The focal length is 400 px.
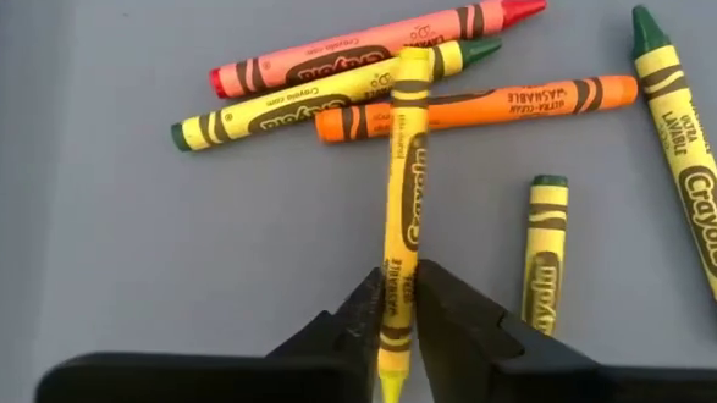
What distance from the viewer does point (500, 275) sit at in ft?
0.35

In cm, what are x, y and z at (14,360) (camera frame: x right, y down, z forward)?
(-10.2, 4.7, 11.3)

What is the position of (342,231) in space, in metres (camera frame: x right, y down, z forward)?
(-0.004, 0.008, 0.109)

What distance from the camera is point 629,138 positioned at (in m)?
0.11

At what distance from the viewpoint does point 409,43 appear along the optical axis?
10.6cm

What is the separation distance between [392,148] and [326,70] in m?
0.03

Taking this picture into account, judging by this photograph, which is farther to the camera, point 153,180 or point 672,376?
point 153,180

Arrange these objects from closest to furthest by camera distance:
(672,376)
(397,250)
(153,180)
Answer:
1. (672,376)
2. (397,250)
3. (153,180)

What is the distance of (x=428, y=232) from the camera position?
0.354 ft

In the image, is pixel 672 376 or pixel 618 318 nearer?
pixel 672 376

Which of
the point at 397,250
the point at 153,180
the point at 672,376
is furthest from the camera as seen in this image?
the point at 153,180

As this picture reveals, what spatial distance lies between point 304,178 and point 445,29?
5.5 centimetres

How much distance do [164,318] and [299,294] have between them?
4.0cm

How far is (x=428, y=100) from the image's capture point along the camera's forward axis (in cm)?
9.5

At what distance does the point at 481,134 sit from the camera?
0.11 meters

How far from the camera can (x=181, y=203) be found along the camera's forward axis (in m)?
0.11

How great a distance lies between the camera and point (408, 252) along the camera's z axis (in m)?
0.09

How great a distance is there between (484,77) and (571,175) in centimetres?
3.5

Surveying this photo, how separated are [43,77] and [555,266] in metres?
0.15

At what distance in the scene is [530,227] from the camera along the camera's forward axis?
0.10m

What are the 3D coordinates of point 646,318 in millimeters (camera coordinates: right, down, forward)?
(76, 31, 103)
